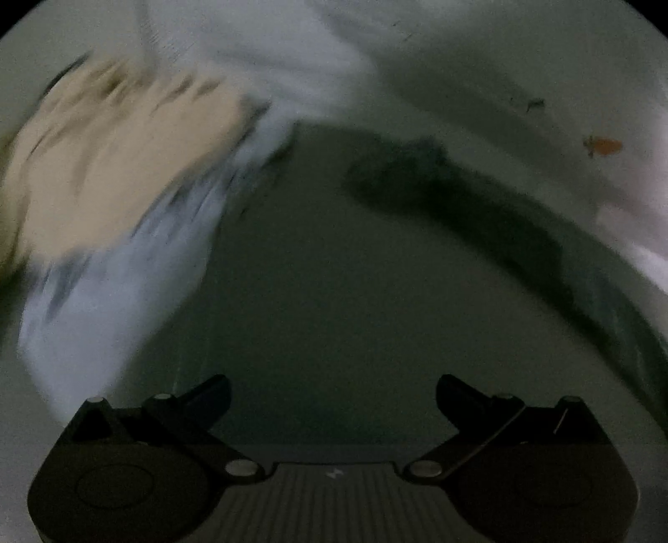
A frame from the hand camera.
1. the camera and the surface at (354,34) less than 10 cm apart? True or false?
False.
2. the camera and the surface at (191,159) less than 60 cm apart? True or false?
True.
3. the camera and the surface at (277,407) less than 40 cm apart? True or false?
True.
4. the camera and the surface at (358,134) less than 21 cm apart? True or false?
False.
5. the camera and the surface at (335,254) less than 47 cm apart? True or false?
True.
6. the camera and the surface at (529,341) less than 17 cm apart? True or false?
False.
